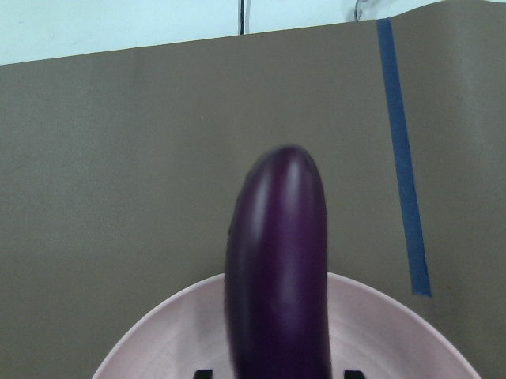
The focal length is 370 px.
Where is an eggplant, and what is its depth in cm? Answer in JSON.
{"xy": [277, 320], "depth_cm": 15.8}
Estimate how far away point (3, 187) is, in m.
0.280
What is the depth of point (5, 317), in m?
0.248
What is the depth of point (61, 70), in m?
0.306
